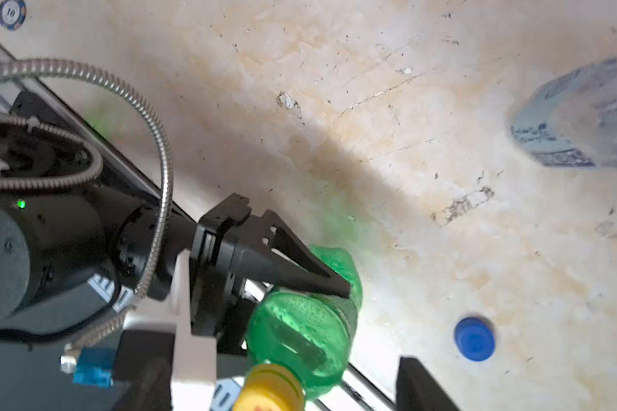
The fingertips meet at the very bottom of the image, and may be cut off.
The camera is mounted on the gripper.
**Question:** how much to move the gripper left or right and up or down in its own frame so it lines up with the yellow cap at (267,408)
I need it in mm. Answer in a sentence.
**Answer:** To line the gripper up with the yellow cap at (267,408) in its own frame, it should move 9 mm left and 77 mm down.

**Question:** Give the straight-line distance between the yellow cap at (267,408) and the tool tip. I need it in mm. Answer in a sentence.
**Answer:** Measured from the fingertips, the yellow cap at (267,408) is 90 mm away.

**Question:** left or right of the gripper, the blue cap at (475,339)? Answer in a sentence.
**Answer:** The side of the gripper that the blue cap at (475,339) is on is the right.

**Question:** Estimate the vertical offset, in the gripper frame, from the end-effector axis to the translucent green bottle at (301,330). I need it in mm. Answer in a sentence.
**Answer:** The up/down move of the end effector in its own frame that lines it up with the translucent green bottle at (301,330) is 84 mm down.

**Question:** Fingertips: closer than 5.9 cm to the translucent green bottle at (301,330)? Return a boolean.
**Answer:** false

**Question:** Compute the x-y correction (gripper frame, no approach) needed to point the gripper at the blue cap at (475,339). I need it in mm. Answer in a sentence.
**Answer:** The in-plane displacement from the gripper axis to the blue cap at (475,339) amounts to 167 mm right and 188 mm down.

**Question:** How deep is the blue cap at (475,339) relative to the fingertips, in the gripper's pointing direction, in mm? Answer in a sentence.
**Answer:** The approach-axis offset between the TCP and the blue cap at (475,339) is 179 mm.

